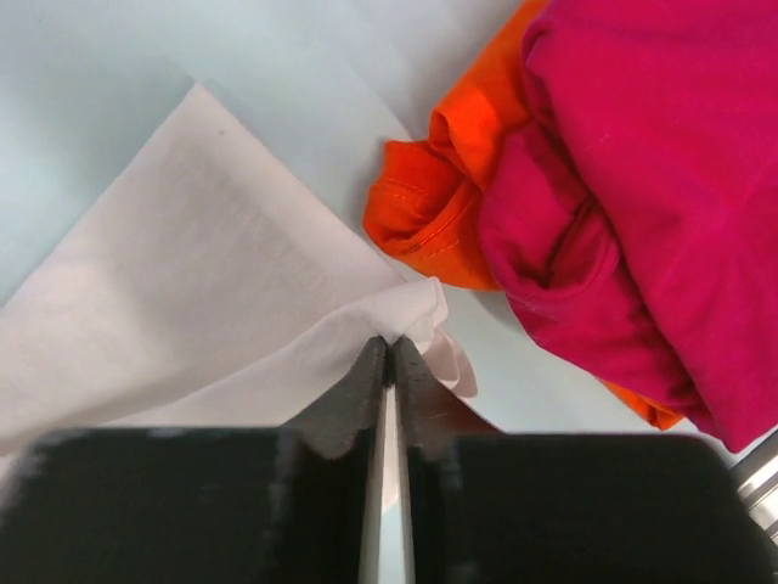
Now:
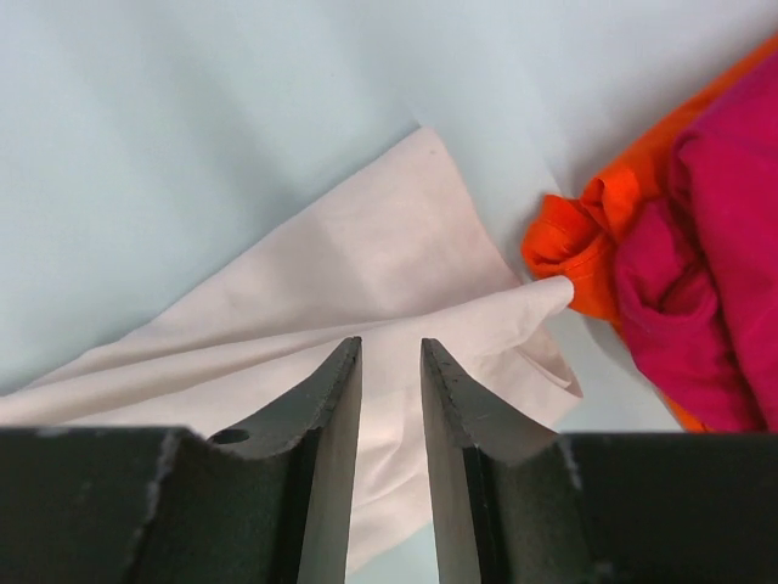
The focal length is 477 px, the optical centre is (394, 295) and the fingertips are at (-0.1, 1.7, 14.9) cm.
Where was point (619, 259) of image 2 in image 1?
[483, 220]
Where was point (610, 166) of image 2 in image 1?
[455, 89]
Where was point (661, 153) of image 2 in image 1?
[516, 60]
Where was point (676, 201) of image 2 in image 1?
[544, 125]
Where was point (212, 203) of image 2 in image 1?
out of view
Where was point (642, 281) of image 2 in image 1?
[516, 245]
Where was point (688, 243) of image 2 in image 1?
[574, 178]
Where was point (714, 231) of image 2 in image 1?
[595, 163]
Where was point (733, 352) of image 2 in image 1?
[646, 308]
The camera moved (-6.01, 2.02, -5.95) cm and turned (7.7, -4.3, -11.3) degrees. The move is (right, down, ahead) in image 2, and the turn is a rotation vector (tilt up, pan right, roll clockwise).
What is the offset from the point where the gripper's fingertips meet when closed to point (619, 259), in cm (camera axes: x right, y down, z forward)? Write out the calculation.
Match in image 1: (483, 220)
Lens distortion: small
Corrected for the turn = (483, 220) rotated by (-7.7, 4.3, 11.3) degrees = (526, 306)
Shift in x = 526 − 619 = -93 px
Pixels from centre = 526 − 394 = 132 px
Depth = (focal length × move right − pixels from centre × move ahead) ÷ shift = (477 × (-6.01) − 132 × (-5.95)) ÷ (-93) = (-2866.77 − (-785.4)) ÷ (-93) = -2081.37 ÷ (-93) = 22.4 cm
Right of the camera = (x − centre x) × depth ÷ focal length = (619 − 394) × 22.4 ÷ 477 = 10.6 cm
Down from the camera = (y − centre y) × depth ÷ focal length = (259 − 295) × 22.4 ÷ 477 = -1.7 cm
Offset = (right, down, depth) − fingertips = (10.6, -1.7, 22.4) − (-0.1, 1.7, 14.9) = (10.7, -3.4, 7.5) cm
Is that point where the fingertips would close? no
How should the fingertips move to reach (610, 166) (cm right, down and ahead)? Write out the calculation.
Match in image 1: (455, 89)
Lens distortion: small
Corrected for the turn = (455, 89) rotated by (-7.7, 4.3, 11.3) degrees = (520, 177)
Shift in x = 520 − 610 = -90 px
Pixels from centre = 520 − 394 = 126 px
Depth = (focal length × move right − pixels from centre × move ahead) ÷ shift = (477 × (-6.01) − 126 × (-5.95)) ÷ (-90) = (-2866.77 − (-749.7)) ÷ (-90) = -2117.07 ÷ (-90) = 23.5 cm
Right of the camera = (x − centre x) × depth ÷ focal length = (610 − 394) × 23.5 ÷ 477 = 10.6 cm
Down from the camera = (y − centre y) × depth ÷ focal length = (166 − 295) × 23.5 ÷ 477 = -6.4 cm
Offset = (right, down, depth) − fingertips = (10.6, -6.4, 23.5) − (-0.1, 1.7, 14.9) = (10.7, -8.1, 8.6) cm
Is that point where the fingertips would close? no
